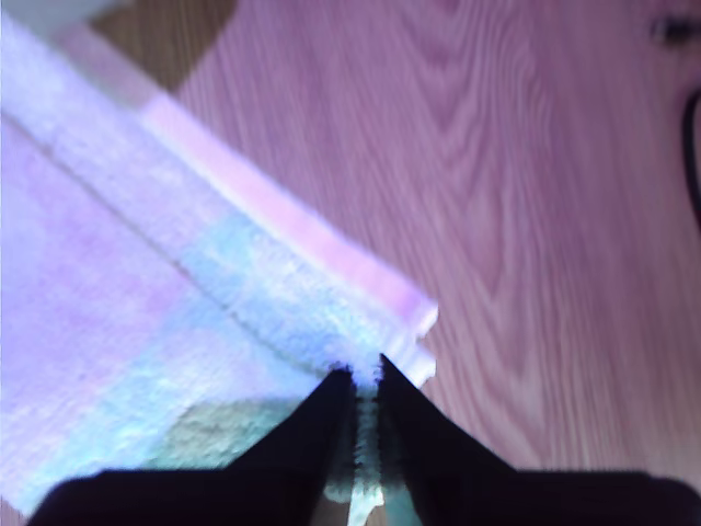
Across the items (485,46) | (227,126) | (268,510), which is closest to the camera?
(268,510)

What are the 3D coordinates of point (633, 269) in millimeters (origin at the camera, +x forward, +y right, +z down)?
(241, 133, 2)

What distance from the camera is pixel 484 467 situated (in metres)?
0.077

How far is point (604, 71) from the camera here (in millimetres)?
258

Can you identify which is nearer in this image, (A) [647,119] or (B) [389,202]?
(B) [389,202]

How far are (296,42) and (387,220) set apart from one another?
81mm

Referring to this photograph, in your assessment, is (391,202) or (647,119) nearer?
(391,202)

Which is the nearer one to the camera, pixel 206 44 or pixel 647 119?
pixel 206 44

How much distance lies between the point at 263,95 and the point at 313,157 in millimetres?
30

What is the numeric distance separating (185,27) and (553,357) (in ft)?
0.655

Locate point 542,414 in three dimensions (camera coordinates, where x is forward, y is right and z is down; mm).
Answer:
(209, 78, 63)

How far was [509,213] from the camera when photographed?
0.223m

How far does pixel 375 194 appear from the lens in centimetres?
20.1

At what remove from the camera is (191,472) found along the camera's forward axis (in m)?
0.057

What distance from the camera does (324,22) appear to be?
207mm

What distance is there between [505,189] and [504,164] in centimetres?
1.1

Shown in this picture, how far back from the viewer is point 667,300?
24.5cm

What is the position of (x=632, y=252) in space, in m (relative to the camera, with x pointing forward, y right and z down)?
(0.243, 0.134, -0.006)

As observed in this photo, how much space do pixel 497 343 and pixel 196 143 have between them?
143mm

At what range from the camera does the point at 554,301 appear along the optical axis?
0.222 m

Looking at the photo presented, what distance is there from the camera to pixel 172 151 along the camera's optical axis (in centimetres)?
17.3

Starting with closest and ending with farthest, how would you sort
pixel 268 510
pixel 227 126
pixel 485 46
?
pixel 268 510 < pixel 227 126 < pixel 485 46

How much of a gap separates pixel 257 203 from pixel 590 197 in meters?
0.160
